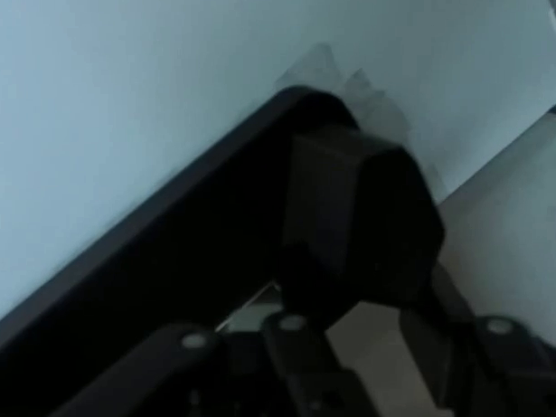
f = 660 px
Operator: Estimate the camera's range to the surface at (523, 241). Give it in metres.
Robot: 0.261
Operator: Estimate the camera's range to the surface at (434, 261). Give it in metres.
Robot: 0.166
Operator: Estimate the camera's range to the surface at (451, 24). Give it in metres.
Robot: 0.218
